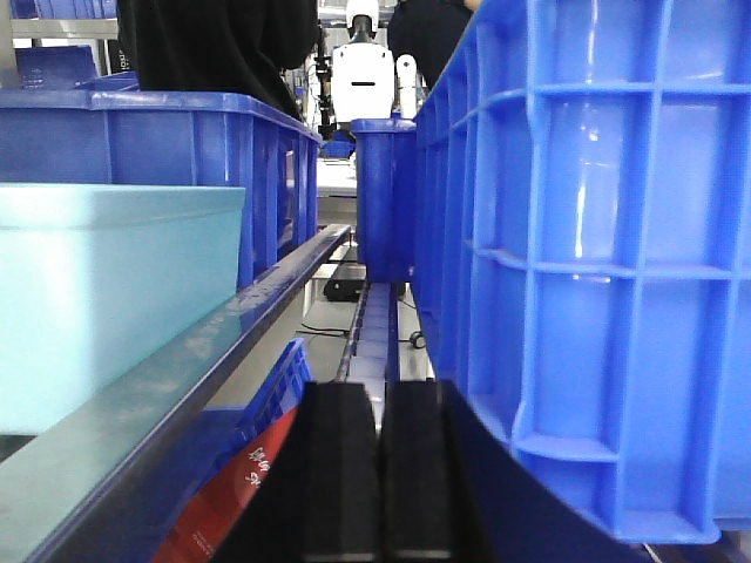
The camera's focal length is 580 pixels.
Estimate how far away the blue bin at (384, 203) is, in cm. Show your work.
Actual size ≈ 18.1 cm
Edges: (384, 120), (384, 282)
Size in pixels = 282 − 120 = 162 px
Depth = focal length × actual size / size in pixels = 580 × 18.1 / 162 = 64.8 cm
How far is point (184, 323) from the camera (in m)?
0.351
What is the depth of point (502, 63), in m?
0.191
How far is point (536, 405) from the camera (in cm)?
19.5
